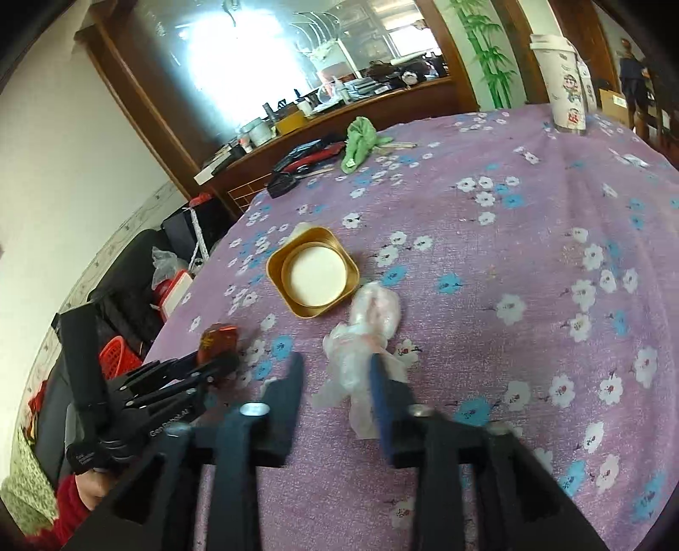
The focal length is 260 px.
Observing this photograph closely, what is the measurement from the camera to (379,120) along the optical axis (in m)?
0.640

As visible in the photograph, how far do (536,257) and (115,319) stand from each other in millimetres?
1193

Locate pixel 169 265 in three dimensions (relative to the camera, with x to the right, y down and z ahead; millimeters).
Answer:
(-782, -130, 1052)

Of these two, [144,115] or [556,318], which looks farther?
[144,115]

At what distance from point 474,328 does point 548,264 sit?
87 millimetres

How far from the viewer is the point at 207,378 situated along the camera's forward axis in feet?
0.606

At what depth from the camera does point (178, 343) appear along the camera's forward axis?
1.071ft

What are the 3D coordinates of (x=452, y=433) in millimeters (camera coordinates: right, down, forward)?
(36, 44, 66)

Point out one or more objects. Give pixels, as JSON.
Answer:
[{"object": "crumpled clear plastic bag", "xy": [373, 313]}]

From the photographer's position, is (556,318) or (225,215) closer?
(556,318)

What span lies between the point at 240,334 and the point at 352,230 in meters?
0.175

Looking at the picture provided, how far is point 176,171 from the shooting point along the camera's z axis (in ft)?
3.972

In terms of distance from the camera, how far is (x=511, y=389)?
0.387 feet

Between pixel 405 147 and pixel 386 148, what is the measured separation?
45 mm

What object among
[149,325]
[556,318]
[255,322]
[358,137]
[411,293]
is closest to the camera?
[556,318]

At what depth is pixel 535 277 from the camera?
0.153 m

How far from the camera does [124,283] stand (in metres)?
1.013

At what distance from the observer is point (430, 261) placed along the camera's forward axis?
0.217 metres
